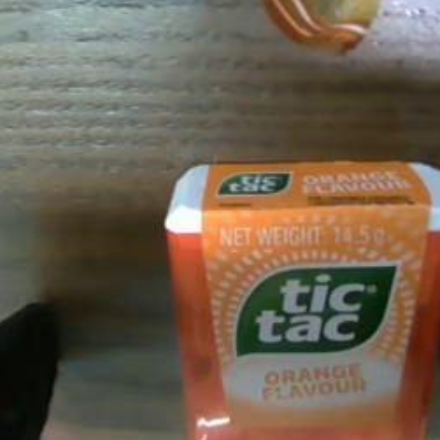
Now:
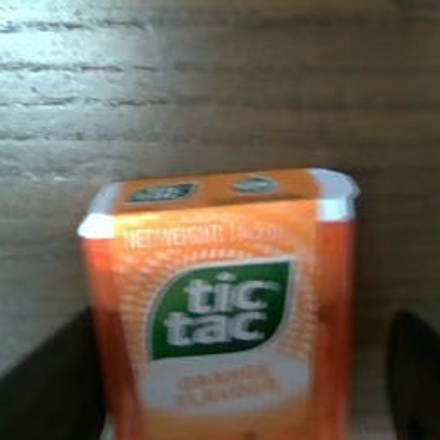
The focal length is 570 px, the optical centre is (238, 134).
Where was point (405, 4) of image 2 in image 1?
out of view
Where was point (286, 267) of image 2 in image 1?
moved
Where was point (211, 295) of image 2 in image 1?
moved
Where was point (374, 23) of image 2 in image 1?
out of view
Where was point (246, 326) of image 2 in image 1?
moved
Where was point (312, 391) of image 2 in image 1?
moved
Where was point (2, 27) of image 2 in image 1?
out of view
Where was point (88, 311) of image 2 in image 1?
on the gripper
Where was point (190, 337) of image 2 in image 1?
moved
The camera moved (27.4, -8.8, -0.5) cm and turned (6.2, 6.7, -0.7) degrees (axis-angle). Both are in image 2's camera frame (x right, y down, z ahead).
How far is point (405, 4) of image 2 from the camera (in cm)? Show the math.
Same point in image 1: out of view, so can't triangulate
Estimated depth ≈ 8.7 cm
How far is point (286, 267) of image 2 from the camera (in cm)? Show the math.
Same point in image 1: it moved, so can't triangulate
Estimated depth ≈ 7.8 cm
